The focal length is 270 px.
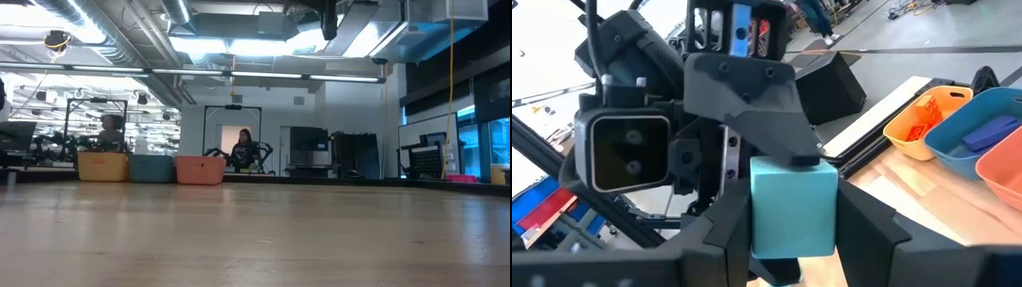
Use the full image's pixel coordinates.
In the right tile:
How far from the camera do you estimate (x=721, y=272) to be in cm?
5.6

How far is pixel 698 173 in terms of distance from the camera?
0.541 ft

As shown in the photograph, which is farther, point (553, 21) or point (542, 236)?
point (553, 21)

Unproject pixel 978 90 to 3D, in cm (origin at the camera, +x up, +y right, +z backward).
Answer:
(10.1, 40.2, -50.8)

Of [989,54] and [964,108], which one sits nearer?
[964,108]

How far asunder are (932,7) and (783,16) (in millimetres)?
4140

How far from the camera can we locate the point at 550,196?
3.25m

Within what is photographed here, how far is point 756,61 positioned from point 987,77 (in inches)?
23.35

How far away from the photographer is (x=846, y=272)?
0.09 m

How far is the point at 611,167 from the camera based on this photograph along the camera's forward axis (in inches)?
5.85

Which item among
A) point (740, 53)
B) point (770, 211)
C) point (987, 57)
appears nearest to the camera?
point (770, 211)

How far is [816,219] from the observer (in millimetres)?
92

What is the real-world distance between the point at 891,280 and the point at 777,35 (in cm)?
14.4

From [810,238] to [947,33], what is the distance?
10.725 feet

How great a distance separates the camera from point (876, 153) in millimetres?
597

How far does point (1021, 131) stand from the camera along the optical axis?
0.35 m

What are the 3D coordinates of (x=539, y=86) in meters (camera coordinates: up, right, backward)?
(0.794, -3.209, -3.778)

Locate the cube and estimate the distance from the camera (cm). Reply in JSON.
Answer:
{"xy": [794, 206], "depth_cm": 9.2}
